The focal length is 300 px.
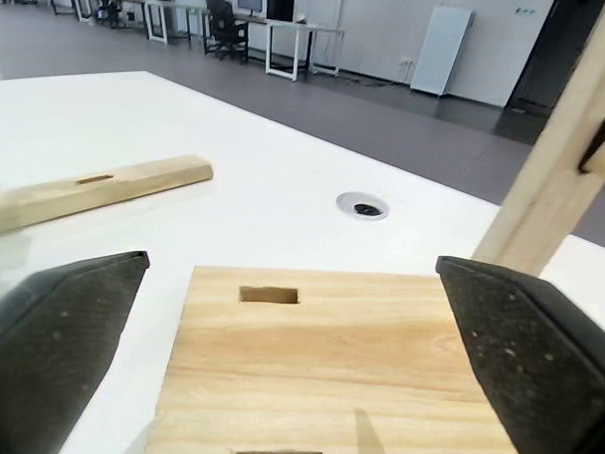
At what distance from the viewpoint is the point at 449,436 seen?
0.131 metres

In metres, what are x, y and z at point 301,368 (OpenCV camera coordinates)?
(-0.001, 0.069, 0.144)

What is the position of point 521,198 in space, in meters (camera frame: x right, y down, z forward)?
(0.108, -0.014, 0.153)

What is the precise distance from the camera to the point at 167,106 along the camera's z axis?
21.28 inches

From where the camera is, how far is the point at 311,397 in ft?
0.438

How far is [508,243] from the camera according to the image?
0.536 ft

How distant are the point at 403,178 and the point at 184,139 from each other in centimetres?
31.3

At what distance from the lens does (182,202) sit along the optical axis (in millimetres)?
292

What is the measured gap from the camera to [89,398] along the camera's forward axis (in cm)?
6.6

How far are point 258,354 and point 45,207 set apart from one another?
22.1cm

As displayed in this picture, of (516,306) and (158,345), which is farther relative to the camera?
(158,345)

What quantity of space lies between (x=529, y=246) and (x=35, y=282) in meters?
0.209

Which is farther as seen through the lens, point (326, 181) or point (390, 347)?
point (326, 181)

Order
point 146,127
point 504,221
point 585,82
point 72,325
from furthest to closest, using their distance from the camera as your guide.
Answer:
point 146,127
point 504,221
point 585,82
point 72,325

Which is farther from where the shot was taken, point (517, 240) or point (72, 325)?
point (517, 240)

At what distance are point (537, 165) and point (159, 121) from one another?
18.78 inches

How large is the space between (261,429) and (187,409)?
0.032 meters

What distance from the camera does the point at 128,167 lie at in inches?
11.59

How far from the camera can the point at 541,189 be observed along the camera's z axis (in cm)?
14.7

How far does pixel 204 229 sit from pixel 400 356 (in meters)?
0.185

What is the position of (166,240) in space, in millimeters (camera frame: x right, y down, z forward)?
(-111, 11, 243)

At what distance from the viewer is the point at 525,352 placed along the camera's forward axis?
61 mm

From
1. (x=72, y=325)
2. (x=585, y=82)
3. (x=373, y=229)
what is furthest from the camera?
(x=373, y=229)
